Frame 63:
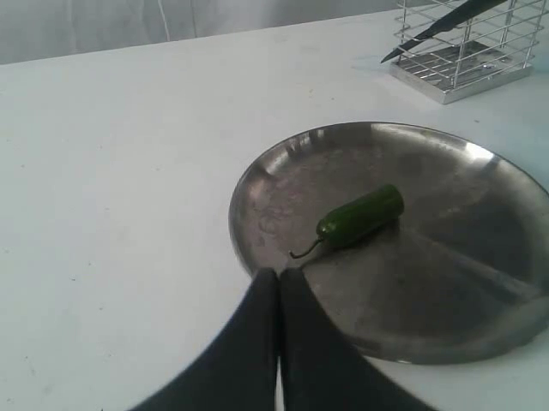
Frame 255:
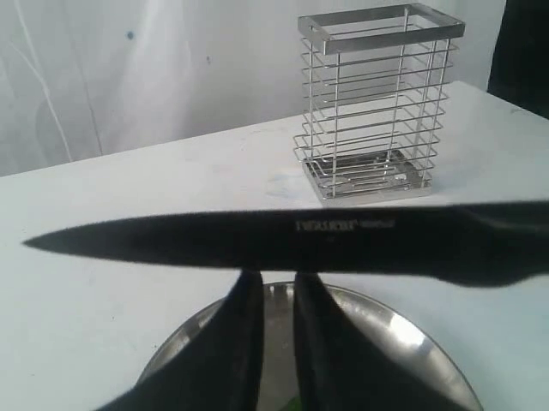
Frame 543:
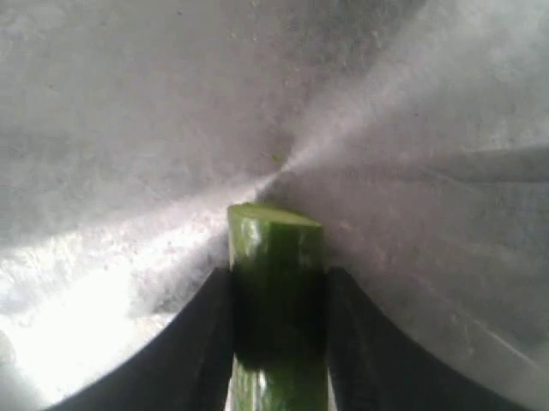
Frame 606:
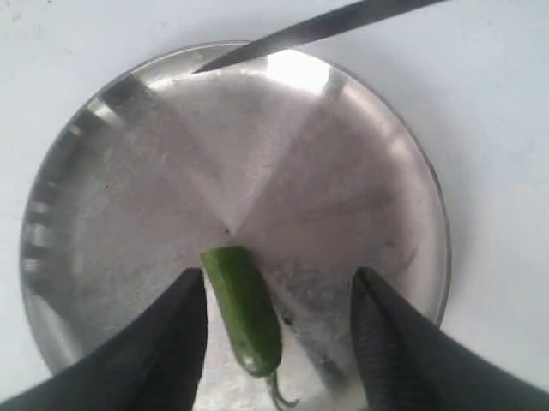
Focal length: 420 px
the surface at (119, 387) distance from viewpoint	65 millimeters
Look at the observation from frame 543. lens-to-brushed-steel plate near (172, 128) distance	142 millimeters
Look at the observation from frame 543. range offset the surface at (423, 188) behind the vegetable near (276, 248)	31 millimeters
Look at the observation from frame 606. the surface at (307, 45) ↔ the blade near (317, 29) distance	15 millimeters
